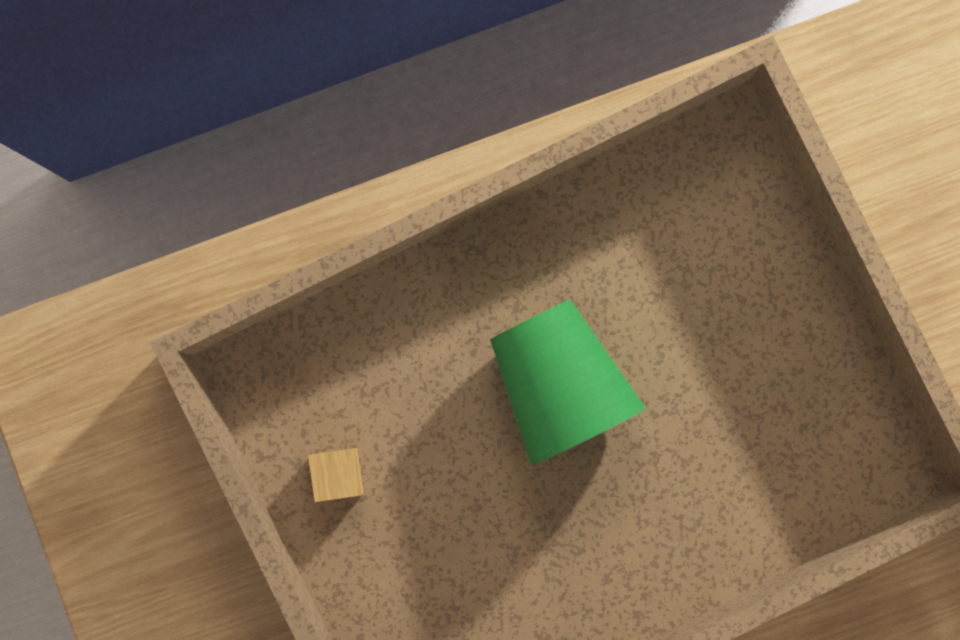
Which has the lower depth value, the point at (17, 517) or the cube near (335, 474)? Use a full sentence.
Comparing the point at (17, 517) with the cube near (335, 474), the nearer to the camera is the cube near (335, 474).
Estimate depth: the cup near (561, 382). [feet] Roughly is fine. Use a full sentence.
The depth of the cup near (561, 382) is 4 feet.
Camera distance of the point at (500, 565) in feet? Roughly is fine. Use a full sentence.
In camera coordinates, the point at (500, 565) has a depth of 5 feet.
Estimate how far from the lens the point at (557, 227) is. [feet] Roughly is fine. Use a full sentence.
The point at (557, 227) has a depth from the camera of 5 feet.
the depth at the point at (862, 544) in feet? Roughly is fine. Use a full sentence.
As far as I can tell, the point at (862, 544) is 5 feet from the camera.
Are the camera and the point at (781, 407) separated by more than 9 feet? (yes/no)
no
